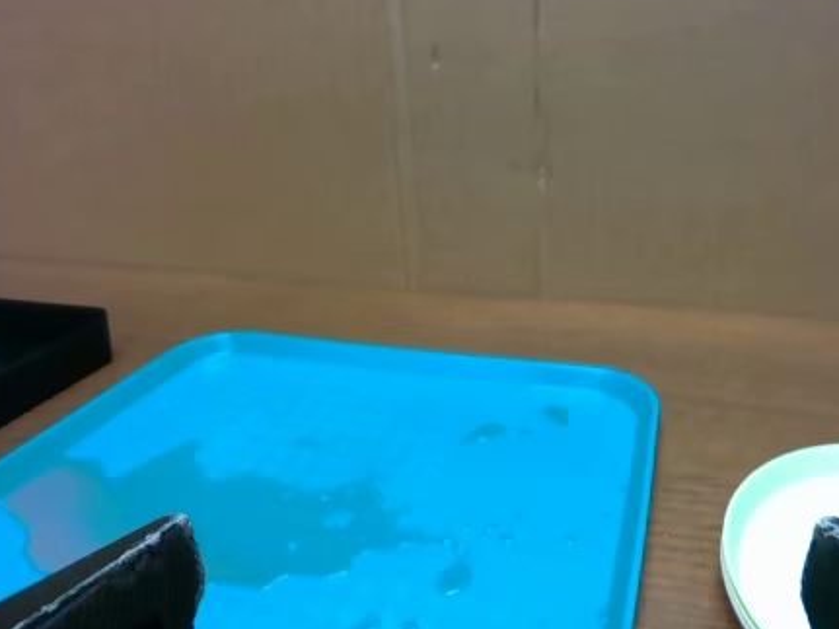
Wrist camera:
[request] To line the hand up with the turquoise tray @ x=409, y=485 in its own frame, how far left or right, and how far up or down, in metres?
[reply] Left by 0.058 meters, down by 0.181 meters.
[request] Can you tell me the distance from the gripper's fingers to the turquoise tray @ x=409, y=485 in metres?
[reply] 0.309 meters.
